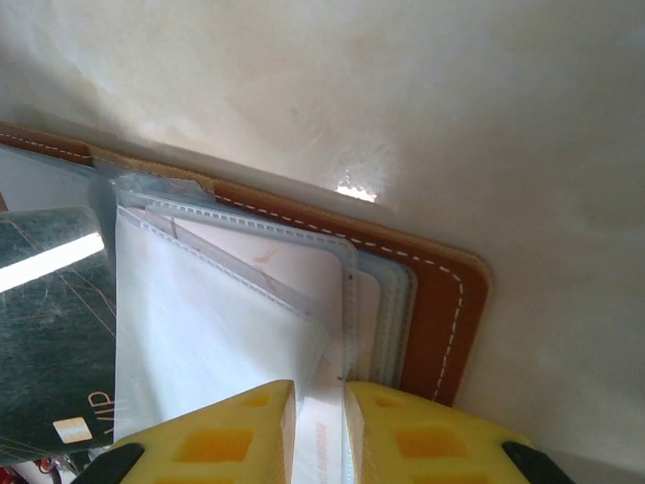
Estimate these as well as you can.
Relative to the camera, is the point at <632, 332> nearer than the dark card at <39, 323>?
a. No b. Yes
b.
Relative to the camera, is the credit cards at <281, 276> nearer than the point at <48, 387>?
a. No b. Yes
b.
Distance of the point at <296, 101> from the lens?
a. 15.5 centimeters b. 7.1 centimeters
b.
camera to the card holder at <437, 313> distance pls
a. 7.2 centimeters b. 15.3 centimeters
a.
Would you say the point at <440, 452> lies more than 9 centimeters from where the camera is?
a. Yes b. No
b.
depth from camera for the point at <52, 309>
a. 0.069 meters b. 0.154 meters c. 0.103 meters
c.
